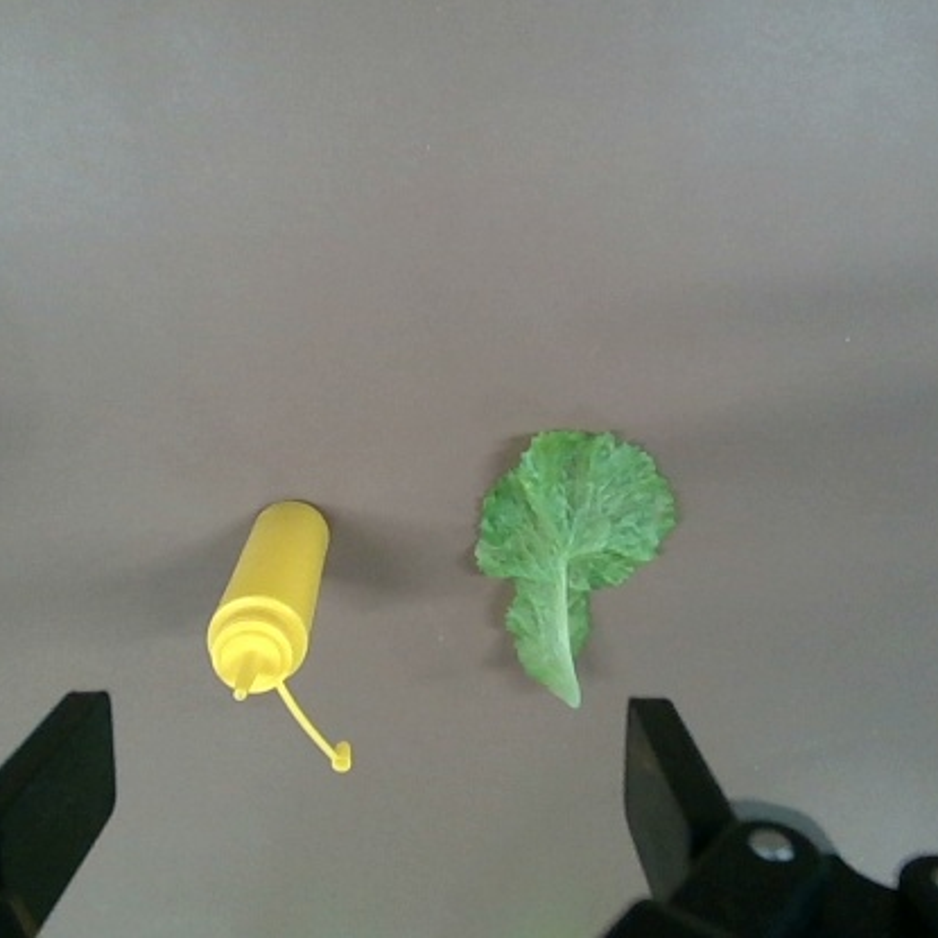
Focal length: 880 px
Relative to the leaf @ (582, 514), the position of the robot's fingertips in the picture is lower.
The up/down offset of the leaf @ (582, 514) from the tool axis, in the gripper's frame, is 5.2 centimetres down.
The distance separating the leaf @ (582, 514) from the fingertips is 37.9 centimetres.
